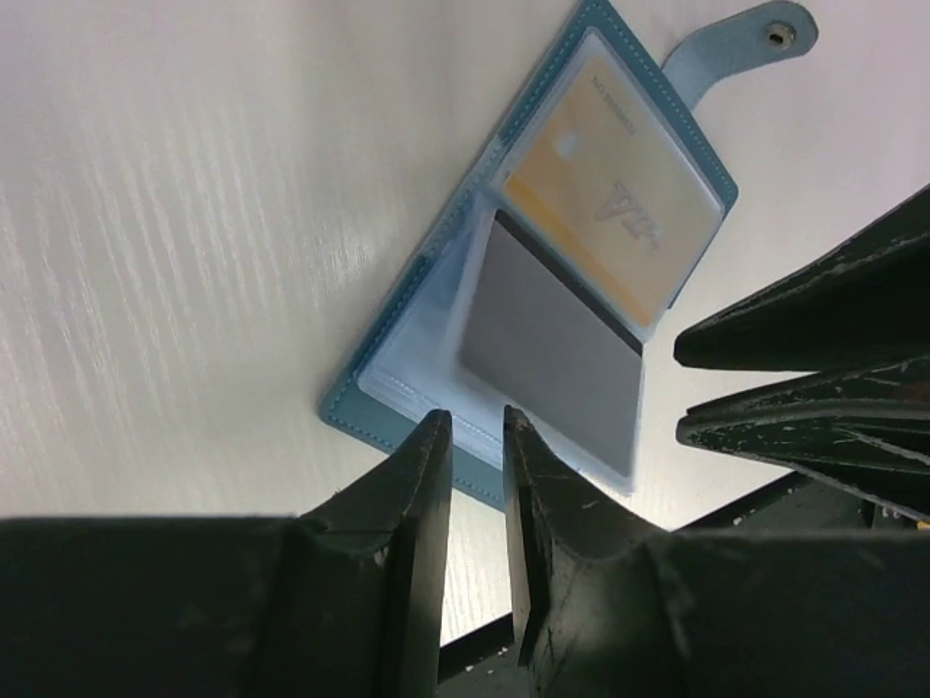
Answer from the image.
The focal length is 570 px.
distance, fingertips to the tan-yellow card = 9.8 cm
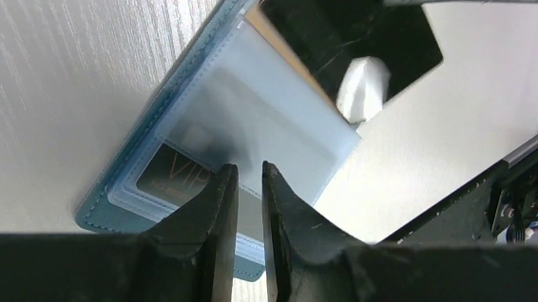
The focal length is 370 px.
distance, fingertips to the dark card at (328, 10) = 7.1 cm
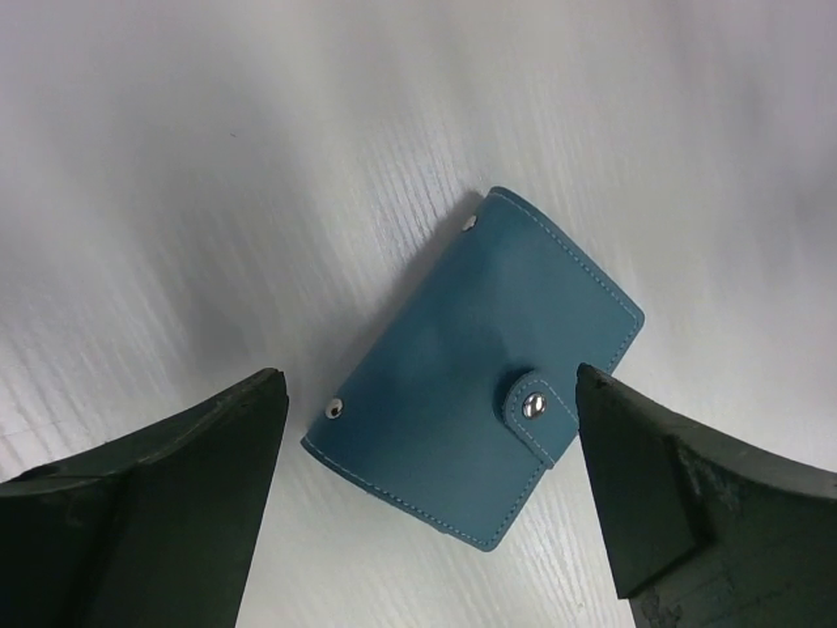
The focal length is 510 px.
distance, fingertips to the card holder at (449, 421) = 2.3 cm
